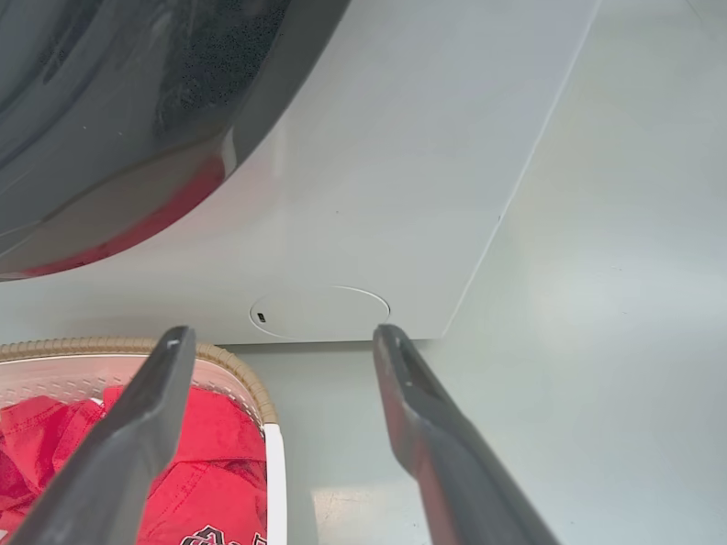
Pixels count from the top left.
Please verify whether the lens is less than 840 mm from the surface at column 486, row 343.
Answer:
Yes
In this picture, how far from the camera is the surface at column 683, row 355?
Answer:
425 mm
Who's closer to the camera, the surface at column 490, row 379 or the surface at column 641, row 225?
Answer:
The surface at column 490, row 379
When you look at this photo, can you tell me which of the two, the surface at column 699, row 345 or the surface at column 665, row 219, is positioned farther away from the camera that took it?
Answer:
The surface at column 665, row 219
